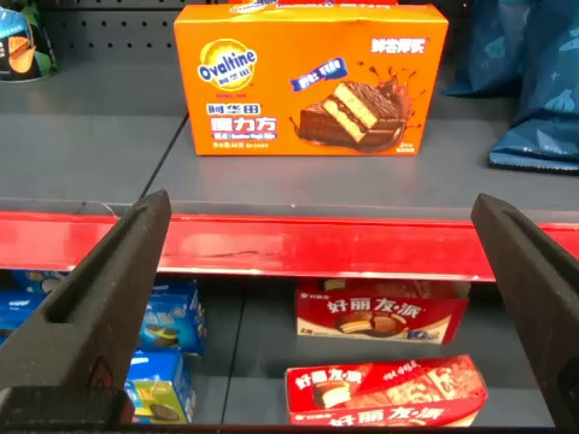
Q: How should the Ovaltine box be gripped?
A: Hold it gently by opposite sides so the carton and the cakes inside aren't crushed.
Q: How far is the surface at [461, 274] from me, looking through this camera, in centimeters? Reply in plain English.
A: I'd estimate 27.0 centimetres.
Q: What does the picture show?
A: A gripper faces store shelves holding an orange Ovaltine cake box on top, with red and blue snack boxes on the shelf below.
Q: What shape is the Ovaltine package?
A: A rectangular box
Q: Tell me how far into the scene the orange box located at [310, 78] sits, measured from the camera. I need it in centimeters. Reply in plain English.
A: It's 27.9 centimetres away.
